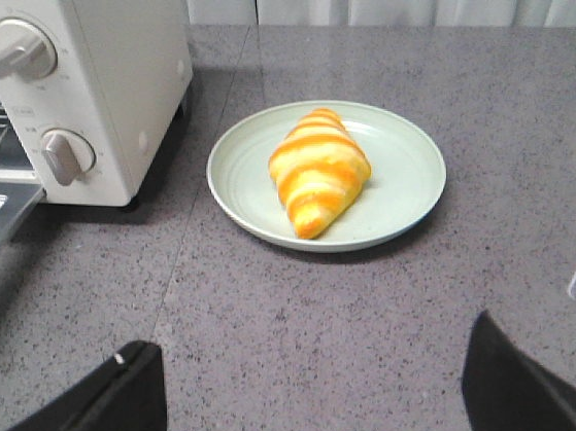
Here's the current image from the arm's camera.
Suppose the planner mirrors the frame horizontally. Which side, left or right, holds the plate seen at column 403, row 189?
left
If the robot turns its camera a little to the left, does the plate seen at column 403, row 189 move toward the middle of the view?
no
